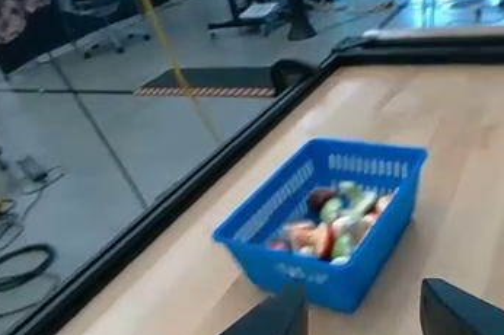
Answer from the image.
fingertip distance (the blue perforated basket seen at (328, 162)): 33.2 centimeters
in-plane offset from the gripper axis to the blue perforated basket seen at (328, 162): 0.5 centimeters to the left / 3.9 centimeters down
